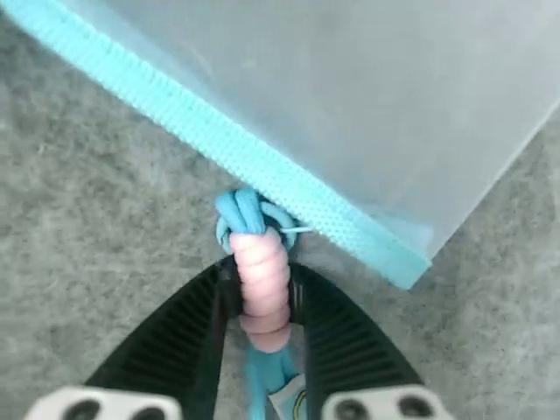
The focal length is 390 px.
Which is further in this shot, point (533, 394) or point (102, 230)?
point (533, 394)

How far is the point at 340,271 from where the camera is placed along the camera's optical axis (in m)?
0.128

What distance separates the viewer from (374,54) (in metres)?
0.112

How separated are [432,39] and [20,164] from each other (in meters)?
0.118

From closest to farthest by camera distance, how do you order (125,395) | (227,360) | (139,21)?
(125,395)
(139,21)
(227,360)

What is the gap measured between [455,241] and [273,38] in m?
0.086

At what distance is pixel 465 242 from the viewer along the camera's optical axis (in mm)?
132

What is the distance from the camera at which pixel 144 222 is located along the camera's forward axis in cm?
11.4

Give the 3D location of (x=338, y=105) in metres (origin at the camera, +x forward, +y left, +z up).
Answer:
(0.114, -0.014, 0.030)

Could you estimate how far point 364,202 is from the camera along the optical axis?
0.124 metres

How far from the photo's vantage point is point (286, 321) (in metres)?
0.120

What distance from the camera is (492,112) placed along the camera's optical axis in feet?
0.397

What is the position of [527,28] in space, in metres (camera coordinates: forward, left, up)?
(0.115, -0.070, 0.053)

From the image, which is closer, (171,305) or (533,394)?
(171,305)

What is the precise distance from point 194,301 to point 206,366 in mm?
20

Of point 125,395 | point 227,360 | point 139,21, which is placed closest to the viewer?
point 125,395

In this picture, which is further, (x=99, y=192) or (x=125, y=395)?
(x=99, y=192)

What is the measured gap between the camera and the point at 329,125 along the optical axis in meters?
0.115

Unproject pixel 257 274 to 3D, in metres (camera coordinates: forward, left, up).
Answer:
(0.111, 0.009, -0.018)

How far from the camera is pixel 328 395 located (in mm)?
81

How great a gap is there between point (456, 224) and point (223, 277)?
7.7 cm

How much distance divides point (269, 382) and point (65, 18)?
119 millimetres
